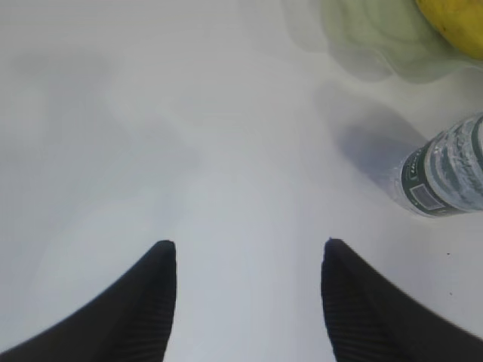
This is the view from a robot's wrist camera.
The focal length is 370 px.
What's the depth to the bottle?
23.9 centimetres
So is the bottle left of the fingers, or right of them?
right
